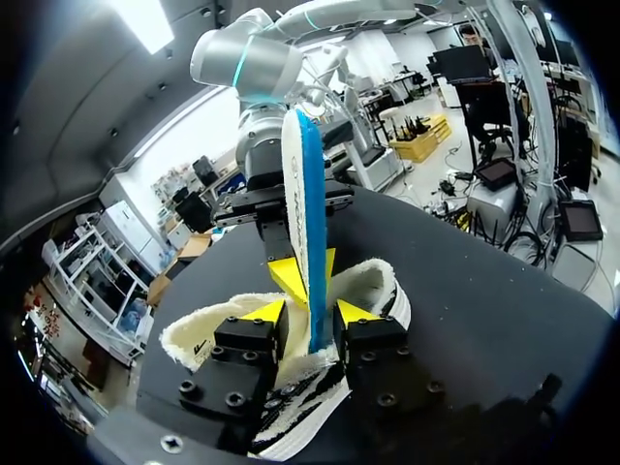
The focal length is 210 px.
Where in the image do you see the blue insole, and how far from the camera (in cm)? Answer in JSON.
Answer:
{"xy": [308, 194], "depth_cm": 8.7}

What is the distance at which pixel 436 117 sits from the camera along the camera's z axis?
197.2cm

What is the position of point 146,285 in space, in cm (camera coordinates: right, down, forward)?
(-301.4, 106.5, 272.1)

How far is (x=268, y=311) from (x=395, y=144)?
7.413 ft

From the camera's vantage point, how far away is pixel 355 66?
415.2 centimetres

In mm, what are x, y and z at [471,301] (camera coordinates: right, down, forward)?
(142, 67, 132)

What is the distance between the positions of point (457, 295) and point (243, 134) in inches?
11.71

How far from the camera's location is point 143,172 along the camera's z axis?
3541mm

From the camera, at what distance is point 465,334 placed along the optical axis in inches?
4.52

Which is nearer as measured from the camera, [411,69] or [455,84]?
[455,84]

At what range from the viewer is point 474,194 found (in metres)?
0.74

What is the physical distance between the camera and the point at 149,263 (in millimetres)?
3009

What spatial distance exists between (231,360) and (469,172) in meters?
1.91

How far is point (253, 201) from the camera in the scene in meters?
0.17

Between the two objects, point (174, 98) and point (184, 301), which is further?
point (174, 98)

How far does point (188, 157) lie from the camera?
3.87m

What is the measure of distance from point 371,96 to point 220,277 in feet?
7.91

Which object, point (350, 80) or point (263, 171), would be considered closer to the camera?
point (263, 171)
